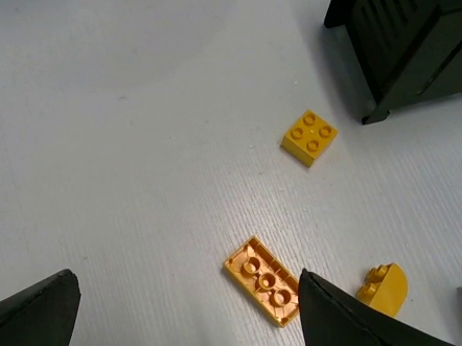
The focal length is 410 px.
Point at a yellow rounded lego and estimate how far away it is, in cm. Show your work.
Position in the image: (383, 289)
Endpoints: (366, 276), (406, 298)
Span in the image = sqrt((406 - 366)^2 + (298 - 276)^2) = 46 px
Physical span ≈ 3.3 cm
Distance = focal length * physical span / span in the image = 410 * 3.3 / 46 = 29.4 cm
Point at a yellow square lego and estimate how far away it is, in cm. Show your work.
Position in the image: (310, 137)
Endpoints: (293, 155), (323, 120)
Span in the image = sqrt((323 - 293)^2 + (155 - 120)^2) = 46 px
Physical span ≈ 3.7 cm
Distance = focal length * physical span / span in the image = 410 * 3.7 / 46 = 33.0 cm
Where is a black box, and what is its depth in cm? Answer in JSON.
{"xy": [435, 30], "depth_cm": 24.0}
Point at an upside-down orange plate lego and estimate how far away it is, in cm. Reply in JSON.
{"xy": [264, 281], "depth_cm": 31.5}
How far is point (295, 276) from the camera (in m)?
0.32
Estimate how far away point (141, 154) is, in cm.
34.8
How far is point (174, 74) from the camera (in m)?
0.36
